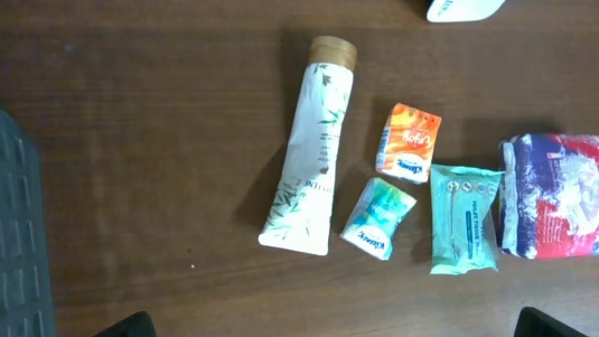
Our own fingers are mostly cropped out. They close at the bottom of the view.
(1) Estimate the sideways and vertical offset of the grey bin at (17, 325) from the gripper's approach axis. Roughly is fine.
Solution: 9 inches left / 5 inches down
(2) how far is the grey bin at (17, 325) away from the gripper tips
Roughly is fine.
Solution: Roughly 12 inches
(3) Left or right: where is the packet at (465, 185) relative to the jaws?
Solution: Right
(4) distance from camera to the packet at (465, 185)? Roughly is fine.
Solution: Roughly 15 inches
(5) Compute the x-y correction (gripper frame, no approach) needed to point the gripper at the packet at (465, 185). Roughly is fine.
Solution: 5 inches right / 3 inches down
